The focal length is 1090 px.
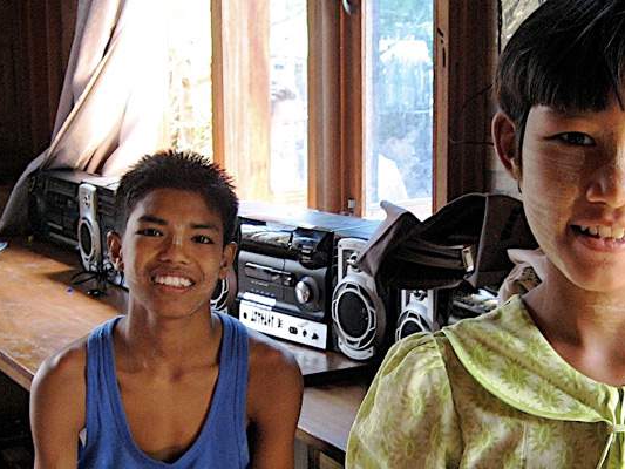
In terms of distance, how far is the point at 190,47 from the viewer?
10.4 feet

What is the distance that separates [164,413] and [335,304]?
445mm

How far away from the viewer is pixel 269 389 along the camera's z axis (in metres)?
1.56

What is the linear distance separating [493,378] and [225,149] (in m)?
2.23

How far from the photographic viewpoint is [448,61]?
6.65 feet

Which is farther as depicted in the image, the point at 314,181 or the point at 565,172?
the point at 314,181

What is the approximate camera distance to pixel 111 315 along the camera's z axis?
90.5 inches

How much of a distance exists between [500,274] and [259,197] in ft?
4.74

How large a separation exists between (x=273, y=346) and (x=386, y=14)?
1178 mm

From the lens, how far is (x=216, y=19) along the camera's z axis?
2.88 metres

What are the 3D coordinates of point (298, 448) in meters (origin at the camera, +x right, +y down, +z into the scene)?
(-0.02, 0.35, 1.80)

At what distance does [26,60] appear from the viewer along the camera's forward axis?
3466mm

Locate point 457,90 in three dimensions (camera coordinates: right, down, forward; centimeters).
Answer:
(27, -27, 204)

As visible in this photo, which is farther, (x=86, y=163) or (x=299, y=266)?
(x=86, y=163)

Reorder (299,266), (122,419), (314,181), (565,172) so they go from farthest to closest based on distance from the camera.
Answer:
1. (314,181)
2. (299,266)
3. (122,419)
4. (565,172)

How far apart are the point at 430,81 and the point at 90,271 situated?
3.15 ft

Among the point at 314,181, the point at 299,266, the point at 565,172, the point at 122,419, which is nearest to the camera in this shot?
the point at 565,172

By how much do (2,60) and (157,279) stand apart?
2150 millimetres

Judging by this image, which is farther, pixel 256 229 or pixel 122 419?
pixel 256 229

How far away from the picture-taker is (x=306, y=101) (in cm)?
279

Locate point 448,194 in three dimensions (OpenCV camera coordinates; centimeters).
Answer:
(26, -8, 205)

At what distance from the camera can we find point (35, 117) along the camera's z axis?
137 inches

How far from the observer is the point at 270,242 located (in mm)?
2018
